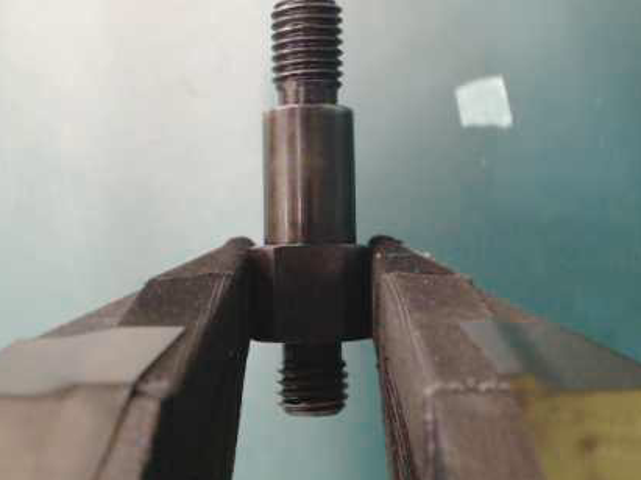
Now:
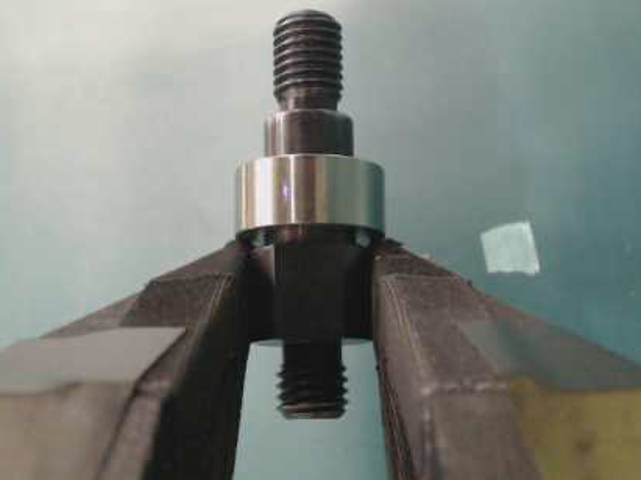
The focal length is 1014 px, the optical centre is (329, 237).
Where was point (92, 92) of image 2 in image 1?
out of view
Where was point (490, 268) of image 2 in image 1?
[464, 120]
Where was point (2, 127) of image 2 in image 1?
out of view
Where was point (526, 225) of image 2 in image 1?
[499, 78]
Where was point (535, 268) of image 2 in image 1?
[507, 119]
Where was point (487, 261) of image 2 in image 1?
[461, 112]
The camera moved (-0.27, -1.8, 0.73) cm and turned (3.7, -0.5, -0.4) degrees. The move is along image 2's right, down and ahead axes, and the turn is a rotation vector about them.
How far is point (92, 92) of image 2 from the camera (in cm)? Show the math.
Match in image 1: out of view, so can't triangulate
Estimated depth ≈ 26.4 cm
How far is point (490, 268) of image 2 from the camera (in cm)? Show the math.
Match in image 1: (464, 120)
Lens distortion: small
Without the rotation = (464, 120) rotated by (-3.7, 0.5, 0.4) degrees = (473, 187)
Disparity in y = 187 − 268 = -81 px
Pixels from centre = 187 − 237 = -50 px
Depth = (focal length × move down − pixels from centre × move ahead) / disparity = (1014 × (-1.8) − (-50) × 0.73) / (-81) = (-1825.2 − (-36.5)) / (-81) = -1788.7 / (-81) = 22.1 cm
